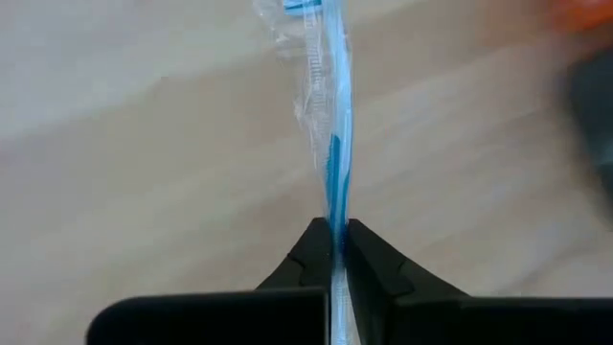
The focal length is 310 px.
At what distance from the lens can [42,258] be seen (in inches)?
5.76

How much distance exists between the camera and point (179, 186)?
0.514 feet

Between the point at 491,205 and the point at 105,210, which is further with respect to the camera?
the point at 491,205

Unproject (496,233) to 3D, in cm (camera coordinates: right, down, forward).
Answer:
(11.1, 3.4, 18.2)

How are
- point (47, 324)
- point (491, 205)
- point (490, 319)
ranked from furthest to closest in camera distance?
point (491, 205)
point (47, 324)
point (490, 319)

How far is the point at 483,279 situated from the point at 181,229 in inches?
6.73

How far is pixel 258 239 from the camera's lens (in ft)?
0.53

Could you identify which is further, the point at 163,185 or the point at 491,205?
the point at 491,205

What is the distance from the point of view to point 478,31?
0.603 ft

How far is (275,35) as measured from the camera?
6.54 inches

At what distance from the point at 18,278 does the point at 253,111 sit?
136mm

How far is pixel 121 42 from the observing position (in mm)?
154

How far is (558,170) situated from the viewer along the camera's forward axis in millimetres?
189

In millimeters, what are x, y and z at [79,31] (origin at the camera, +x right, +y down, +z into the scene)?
(-113, -71, 151)

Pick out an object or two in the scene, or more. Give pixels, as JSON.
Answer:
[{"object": "wrapped toothbrush", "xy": [330, 144]}]

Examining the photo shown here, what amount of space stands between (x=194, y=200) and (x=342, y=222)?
0.09 m

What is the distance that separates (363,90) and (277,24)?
0.06m

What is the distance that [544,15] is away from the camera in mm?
191
